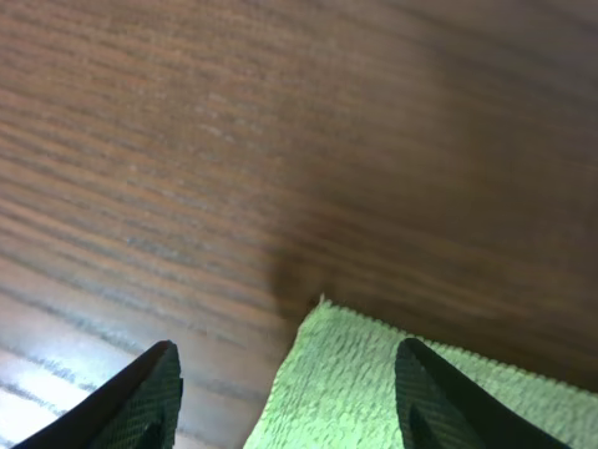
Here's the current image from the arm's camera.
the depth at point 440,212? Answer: 15 cm
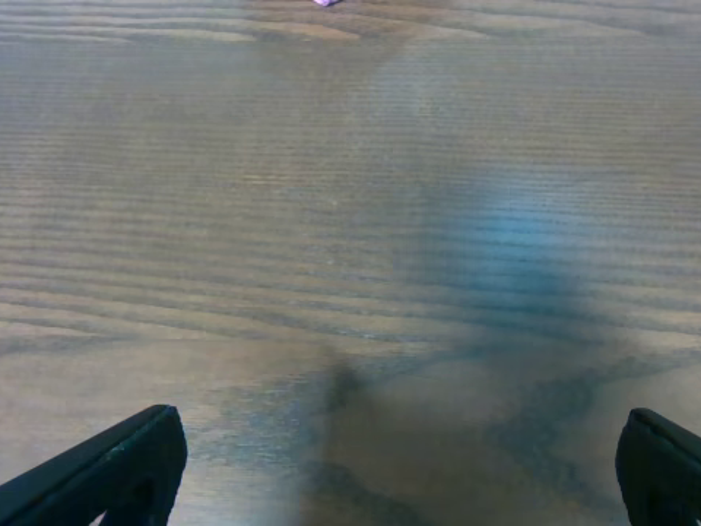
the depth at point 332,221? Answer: 21 cm
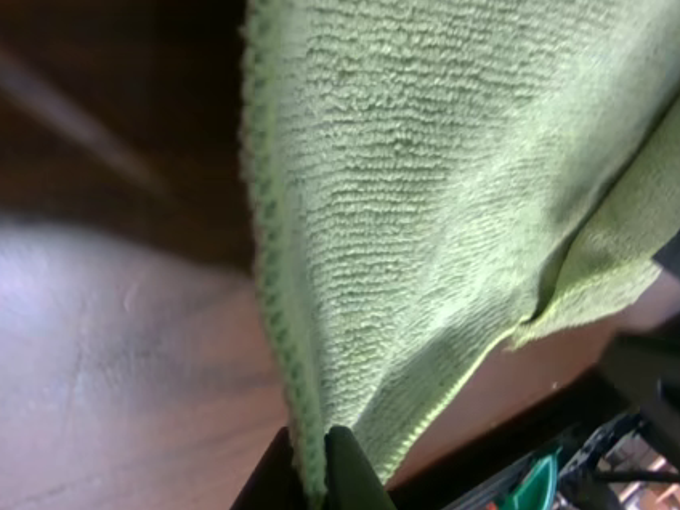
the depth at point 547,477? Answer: 31 cm
